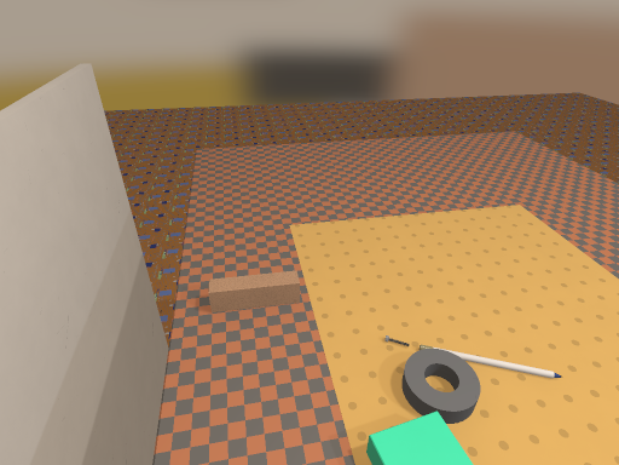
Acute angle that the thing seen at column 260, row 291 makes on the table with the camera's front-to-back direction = 79 deg
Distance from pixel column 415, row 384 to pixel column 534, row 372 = 13.2cm
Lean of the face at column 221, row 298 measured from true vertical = 0 deg
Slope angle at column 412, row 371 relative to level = 0 deg
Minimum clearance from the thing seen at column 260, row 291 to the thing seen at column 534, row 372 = 14.8cm
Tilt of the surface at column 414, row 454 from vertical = 90 deg
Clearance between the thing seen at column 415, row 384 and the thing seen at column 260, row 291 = 14.8cm
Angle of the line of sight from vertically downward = 57 deg
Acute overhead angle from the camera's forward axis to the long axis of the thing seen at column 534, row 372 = 76 deg
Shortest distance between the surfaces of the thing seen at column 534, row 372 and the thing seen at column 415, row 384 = 0.7cm
